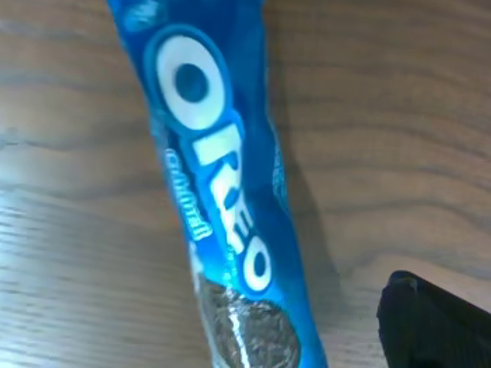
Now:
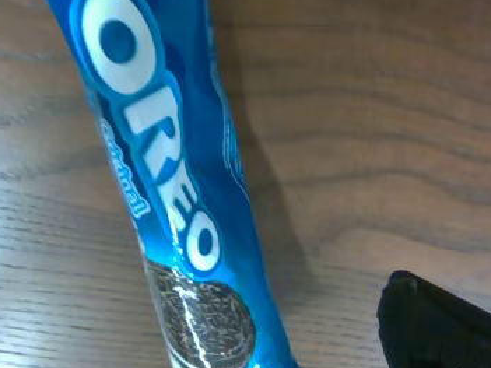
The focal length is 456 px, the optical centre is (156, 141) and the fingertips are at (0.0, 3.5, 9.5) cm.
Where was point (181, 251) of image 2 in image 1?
[238, 272]
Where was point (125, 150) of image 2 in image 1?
[191, 179]
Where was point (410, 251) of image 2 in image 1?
[438, 276]
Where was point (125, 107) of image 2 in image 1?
[194, 140]
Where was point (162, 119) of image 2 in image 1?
[228, 153]
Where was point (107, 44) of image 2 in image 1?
[180, 84]
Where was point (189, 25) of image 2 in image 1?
[253, 70]
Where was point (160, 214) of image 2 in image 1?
[220, 238]
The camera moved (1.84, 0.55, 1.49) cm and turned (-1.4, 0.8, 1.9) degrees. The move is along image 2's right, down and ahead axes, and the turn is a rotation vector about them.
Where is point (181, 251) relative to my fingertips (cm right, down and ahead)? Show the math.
In image 1: (238, 272)
Lens distortion: small
Corrected for the turn = (238, 272) rotated by (1.4, -0.8, -1.9) degrees = (235, 257)
Disparity in x = 235 − 181 = 54 px
Pixels from centre = 235 − 156 = 79 px
Depth = (focal length × move right − pixels from centre × move ahead) ÷ disparity = (456 × 1.84 − 79 × 1.49) ÷ 54 = (839.04 − 117.71) ÷ 54 = 721.33 ÷ 54 = 13.4 cm
Right of the camera = (x − centre x) × depth ÷ focal length = (181 − 156) × 13.4 ÷ 456 = 0.7 cm
Down from the camera = (y − centre y) × depth ÷ focal length = (251 − 141) × 13.4 ÷ 456 = 3.2 cm
Offset = (right, down, depth) − fingertips = (0.7, 3.2, 13.4) − (0.0, 3.5, 9.5) = (0.7, -0.3, 3.9) cm
Is that point where the fingertips would close? no
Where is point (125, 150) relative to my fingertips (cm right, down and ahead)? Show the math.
In image 1: (191, 179)
Lens distortion: small
Corrected for the turn = (191, 179) rotated by (1.4, -0.8, -1.9) degrees = (186, 167)
Disparity in x = 186 − 125 = 61 px
Pixels from centre = 186 − 156 = 30 px
Depth = (focal length × move right − pixels from centre × move ahead) ÷ disparity = (456 × 1.84 − 30 × 1.49) ÷ 61 = (839.04 − 44.7) ÷ 61 = 794.34 ÷ 61 = 13.0 cm
Right of the camera = (x − centre x) × depth ÷ focal length = (125 − 156) × 13.0 ÷ 456 = -0.9 cm
Down from the camera = (y − centre y) × depth ÷ focal length = (150 − 141) × 13.0 ÷ 456 = 0.3 cm
Offset = (right, down, depth) − fingertips = (-0.9, 0.3, 13.0) − (0.0, 3.5, 9.5) = (-0.9, -3.2, 3.5) cm
Is that point where the fingertips would close? no
